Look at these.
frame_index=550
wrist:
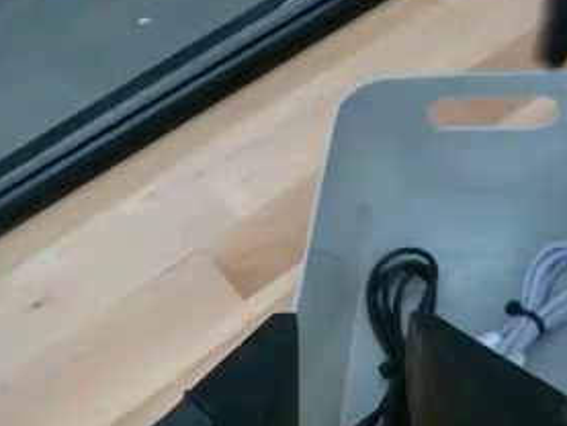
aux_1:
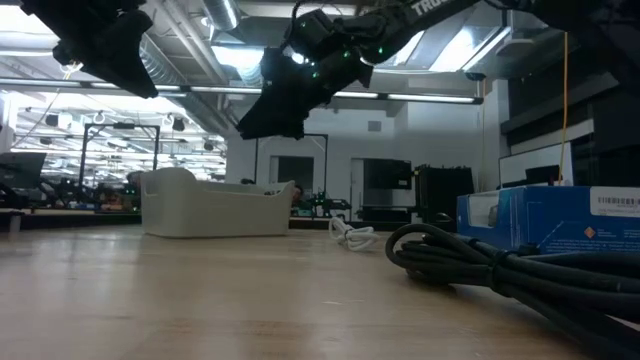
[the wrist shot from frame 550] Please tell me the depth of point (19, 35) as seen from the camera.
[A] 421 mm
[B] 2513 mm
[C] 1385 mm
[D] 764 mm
B
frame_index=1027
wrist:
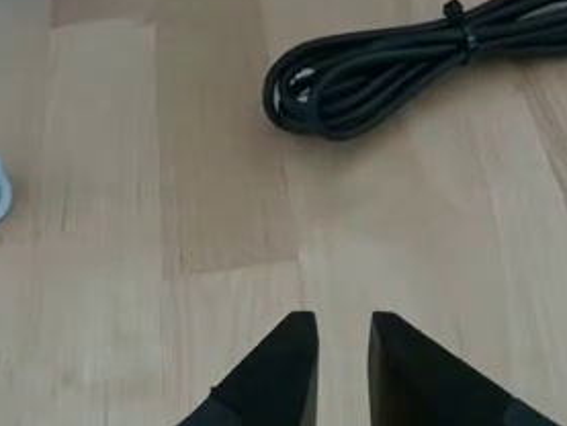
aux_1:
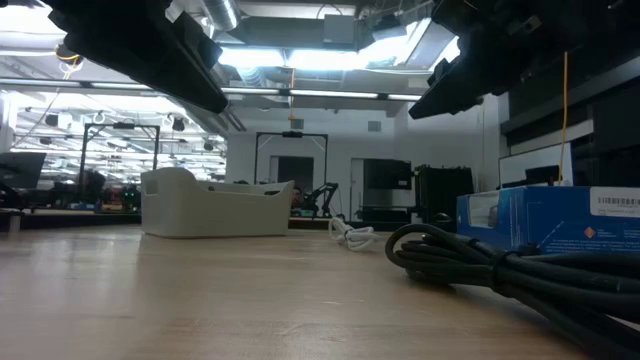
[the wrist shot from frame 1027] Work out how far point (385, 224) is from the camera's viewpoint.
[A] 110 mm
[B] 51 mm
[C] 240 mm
C
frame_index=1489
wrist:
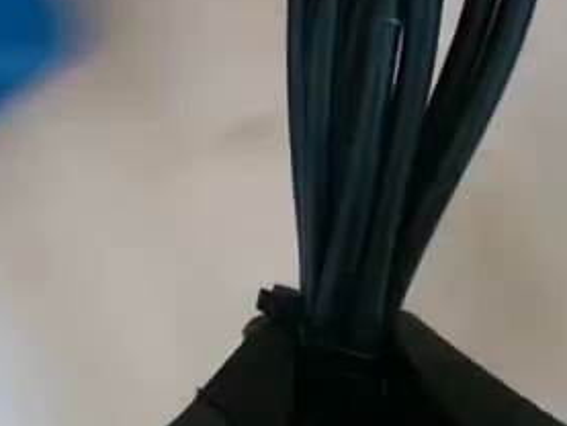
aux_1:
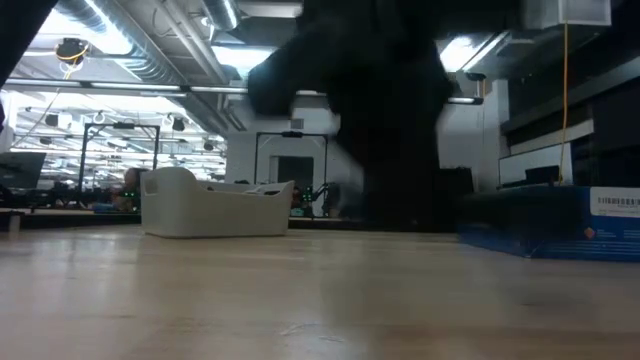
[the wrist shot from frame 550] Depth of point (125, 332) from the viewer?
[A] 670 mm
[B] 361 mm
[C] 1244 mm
B
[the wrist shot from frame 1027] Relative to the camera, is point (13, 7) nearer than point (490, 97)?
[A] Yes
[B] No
B
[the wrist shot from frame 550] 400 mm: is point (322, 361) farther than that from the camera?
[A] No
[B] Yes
A
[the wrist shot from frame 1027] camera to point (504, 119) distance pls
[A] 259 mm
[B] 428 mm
A
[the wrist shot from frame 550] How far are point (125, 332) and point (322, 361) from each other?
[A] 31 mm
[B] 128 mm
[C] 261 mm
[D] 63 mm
B
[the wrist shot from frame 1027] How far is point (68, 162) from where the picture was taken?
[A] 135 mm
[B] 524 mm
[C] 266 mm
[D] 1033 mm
C
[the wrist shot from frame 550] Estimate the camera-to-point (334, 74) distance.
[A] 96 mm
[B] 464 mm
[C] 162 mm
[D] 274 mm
B
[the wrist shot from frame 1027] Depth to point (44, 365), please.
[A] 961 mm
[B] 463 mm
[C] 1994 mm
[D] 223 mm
D
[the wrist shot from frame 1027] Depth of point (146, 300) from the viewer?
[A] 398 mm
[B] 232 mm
B
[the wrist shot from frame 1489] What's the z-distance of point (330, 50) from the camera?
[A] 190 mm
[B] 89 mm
B
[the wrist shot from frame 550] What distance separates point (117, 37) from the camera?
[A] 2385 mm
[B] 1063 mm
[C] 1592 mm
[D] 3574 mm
A
